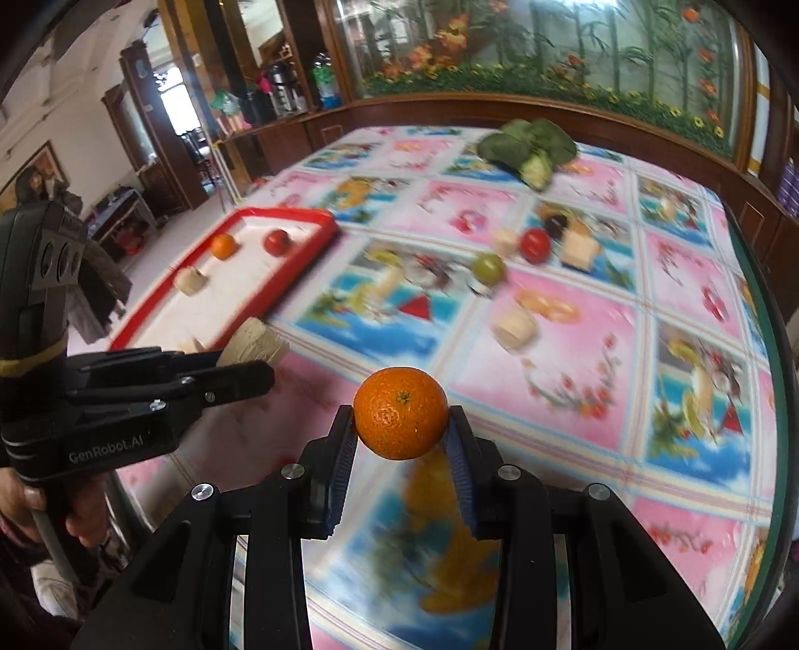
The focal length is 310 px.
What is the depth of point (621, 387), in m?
0.167
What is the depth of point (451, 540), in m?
0.136
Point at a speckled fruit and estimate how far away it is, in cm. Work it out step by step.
Pixel: (400, 409)
Endpoints: (354, 419), (447, 407)
Size in pixels = √((447 − 354)² + (419 − 407)²) = 94 px
True size ≈ 3.4 cm
Distance from the camera = focal length × true size ÷ size in pixels = 310 × 3.4 ÷ 94 = 11.2 cm
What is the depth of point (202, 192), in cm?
295.5
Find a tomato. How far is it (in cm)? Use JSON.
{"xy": [534, 244], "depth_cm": 23.2}
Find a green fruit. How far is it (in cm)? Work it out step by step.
Pixel: (489, 269)
Endpoints: (476, 257), (501, 281)
Size in pixels = √((501 − 476)² + (281 − 257)²) = 35 px
True size ≈ 2.7 cm
Distance from the camera = focal length × true size ÷ size in pixels = 310 × 2.7 ÷ 35 = 23.9 cm
